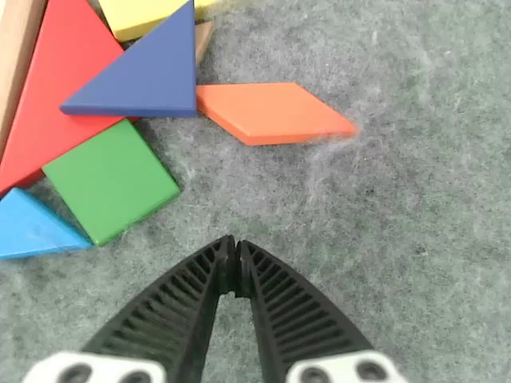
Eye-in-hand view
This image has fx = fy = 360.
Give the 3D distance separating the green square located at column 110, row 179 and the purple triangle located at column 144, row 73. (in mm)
41 millimeters
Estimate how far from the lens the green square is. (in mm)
131 millimeters
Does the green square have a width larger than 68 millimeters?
No
